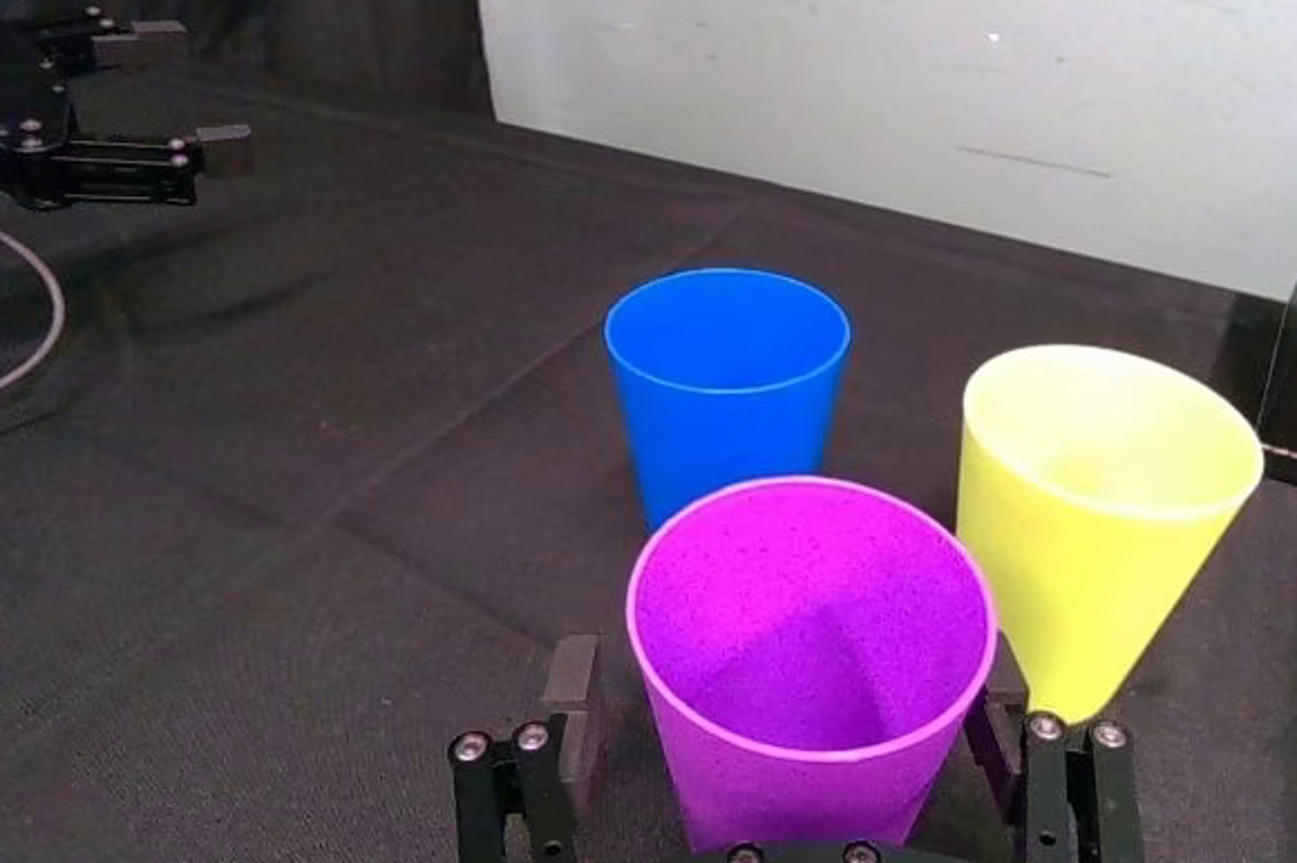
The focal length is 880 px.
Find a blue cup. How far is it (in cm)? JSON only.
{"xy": [727, 354], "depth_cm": 27.1}
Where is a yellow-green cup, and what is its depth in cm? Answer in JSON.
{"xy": [1105, 466], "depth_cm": 22.9}
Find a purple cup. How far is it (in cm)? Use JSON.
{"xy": [812, 631], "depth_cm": 18.8}
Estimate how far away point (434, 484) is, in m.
0.30
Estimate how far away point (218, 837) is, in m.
0.20
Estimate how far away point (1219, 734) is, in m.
0.22
